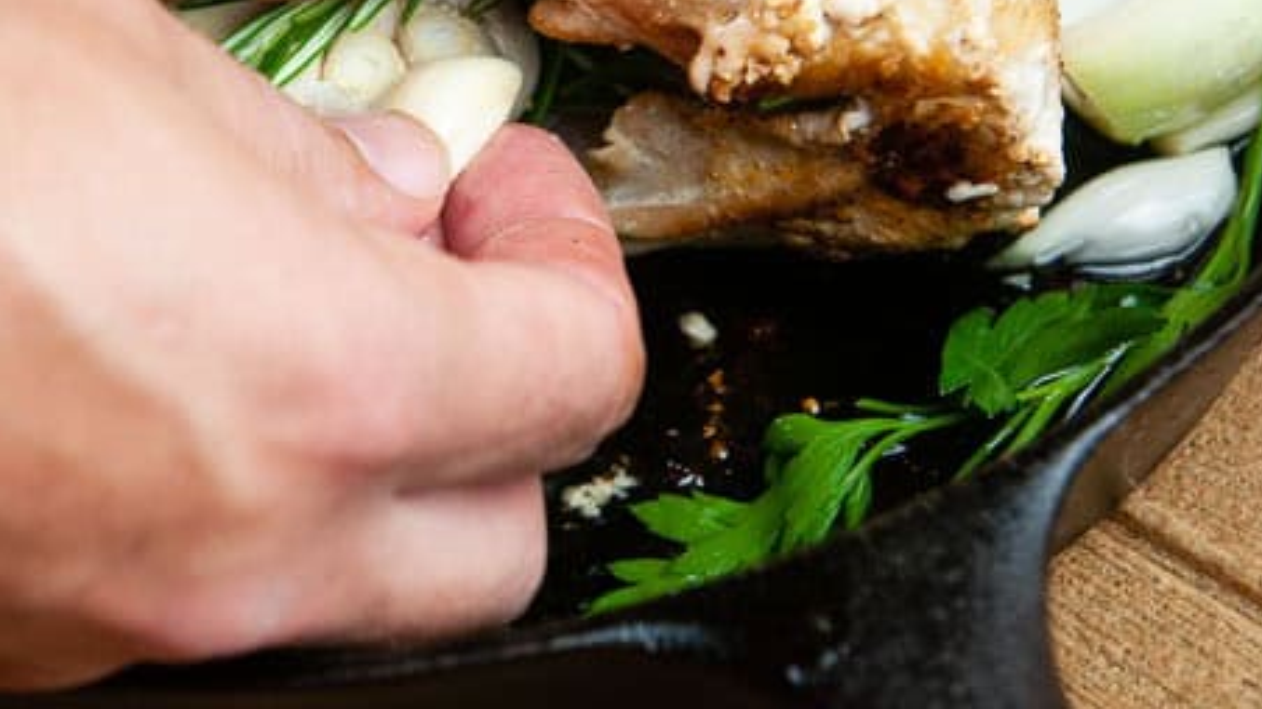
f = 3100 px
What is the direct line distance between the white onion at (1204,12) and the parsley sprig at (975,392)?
7.5 centimeters
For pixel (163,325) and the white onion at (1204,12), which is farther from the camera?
the white onion at (1204,12)
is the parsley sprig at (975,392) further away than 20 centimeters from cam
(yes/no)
yes
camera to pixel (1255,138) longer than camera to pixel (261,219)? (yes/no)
yes
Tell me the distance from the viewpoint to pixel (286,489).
35.4 centimeters
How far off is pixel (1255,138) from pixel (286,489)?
20.6 centimeters
